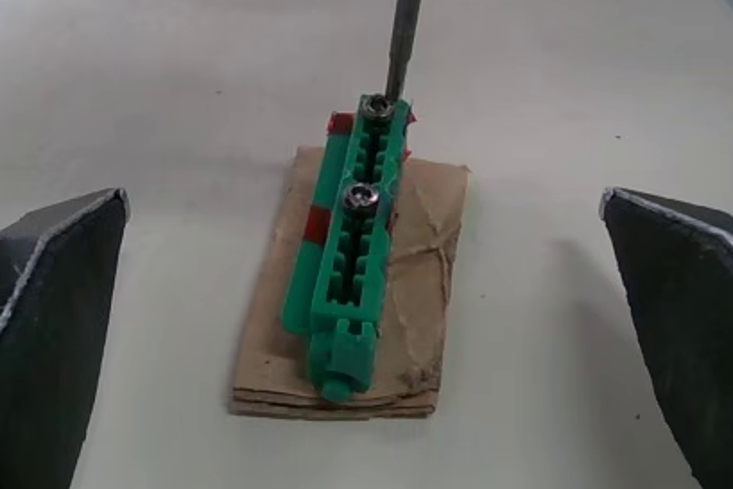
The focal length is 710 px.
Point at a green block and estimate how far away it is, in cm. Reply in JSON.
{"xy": [334, 305], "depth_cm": 9.0}
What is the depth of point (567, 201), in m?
0.117
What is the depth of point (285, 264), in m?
0.107
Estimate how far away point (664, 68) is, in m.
0.144
